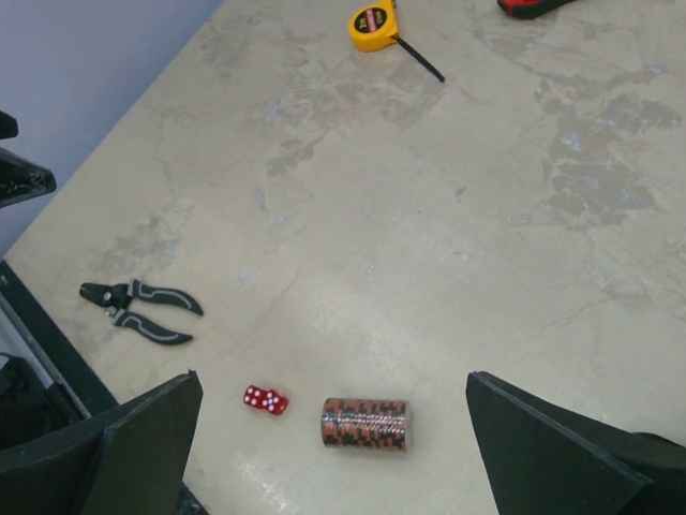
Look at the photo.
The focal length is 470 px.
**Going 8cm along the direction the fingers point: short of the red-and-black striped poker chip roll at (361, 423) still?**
yes

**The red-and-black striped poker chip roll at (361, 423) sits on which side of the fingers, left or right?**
right

